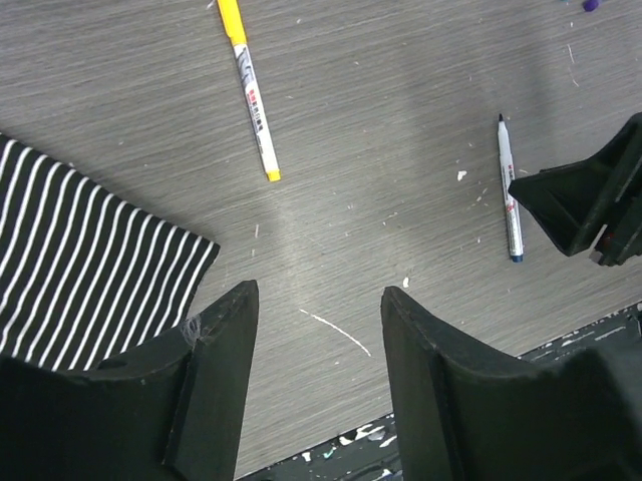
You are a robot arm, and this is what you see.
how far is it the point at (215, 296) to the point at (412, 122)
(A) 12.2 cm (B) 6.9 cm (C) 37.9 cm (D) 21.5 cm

D

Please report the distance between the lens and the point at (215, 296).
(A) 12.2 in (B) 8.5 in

A

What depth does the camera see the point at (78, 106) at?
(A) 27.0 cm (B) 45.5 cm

A

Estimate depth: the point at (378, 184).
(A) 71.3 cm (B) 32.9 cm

B

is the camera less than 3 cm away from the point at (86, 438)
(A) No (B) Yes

A

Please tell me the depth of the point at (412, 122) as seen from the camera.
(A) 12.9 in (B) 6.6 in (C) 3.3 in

A

